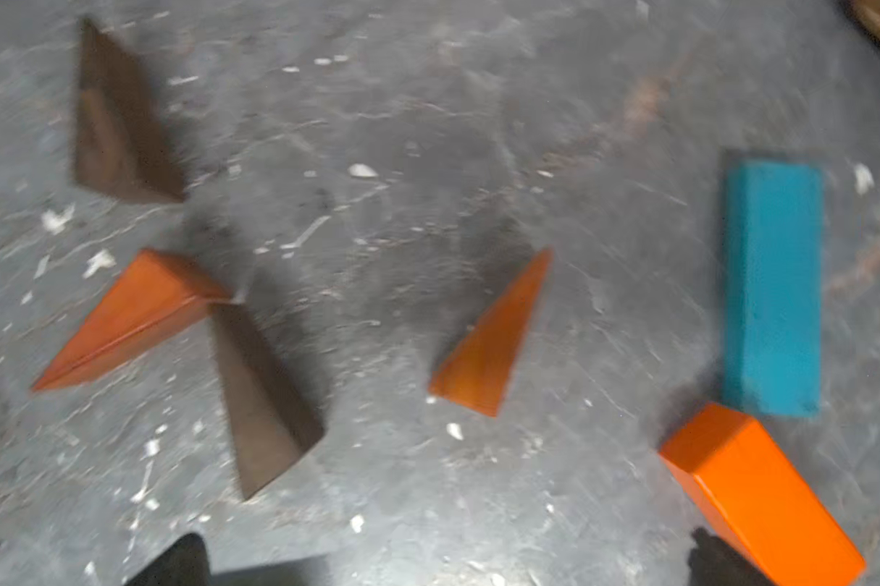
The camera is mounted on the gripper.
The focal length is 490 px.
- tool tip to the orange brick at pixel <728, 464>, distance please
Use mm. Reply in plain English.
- The distance separating the orange brick at pixel <728, 464> from the fingertips is 117 millimeters.
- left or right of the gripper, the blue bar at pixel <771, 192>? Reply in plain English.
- The side of the gripper that the blue bar at pixel <771, 192> is on is the right.
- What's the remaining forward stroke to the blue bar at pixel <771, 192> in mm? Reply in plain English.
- The fingertips would draw level with the blue bar at pixel <771, 192> after a forward move of 121 millimeters.
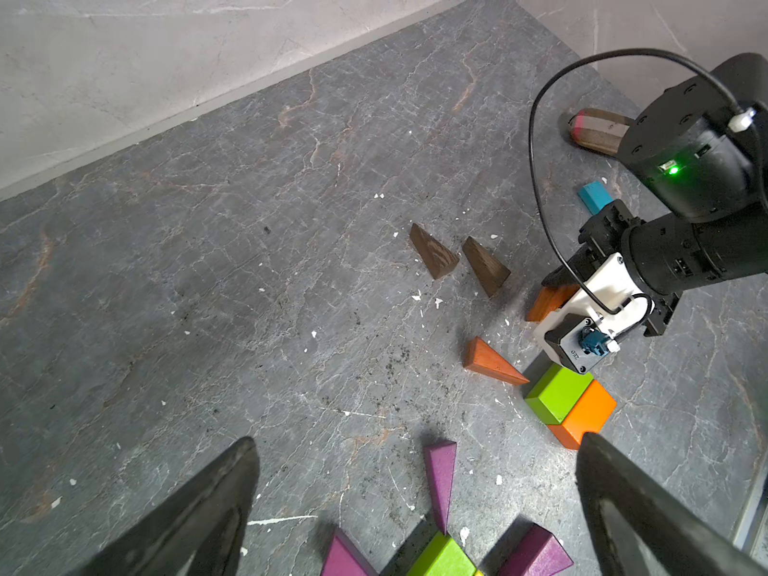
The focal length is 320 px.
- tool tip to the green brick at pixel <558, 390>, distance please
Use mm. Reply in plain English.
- The distance separating the green brick at pixel <558, 390> from the fingertips is 258 millimeters.
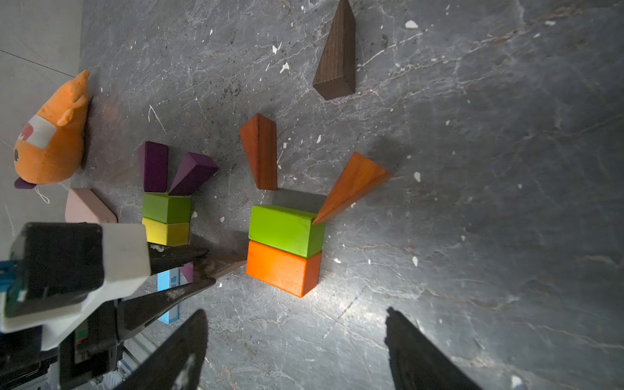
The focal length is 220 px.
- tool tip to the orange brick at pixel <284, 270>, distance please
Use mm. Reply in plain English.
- The distance separating the orange brick at pixel <284, 270> from the fingertips is 85 millimeters.
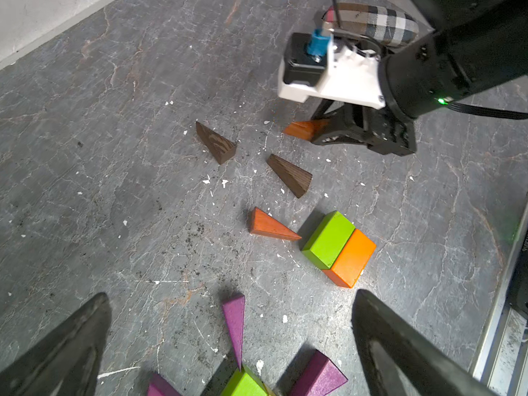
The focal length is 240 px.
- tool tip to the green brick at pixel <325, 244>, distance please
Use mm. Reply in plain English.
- The distance separating the green brick at pixel <325, 244> from the fingertips is 221 millimeters.
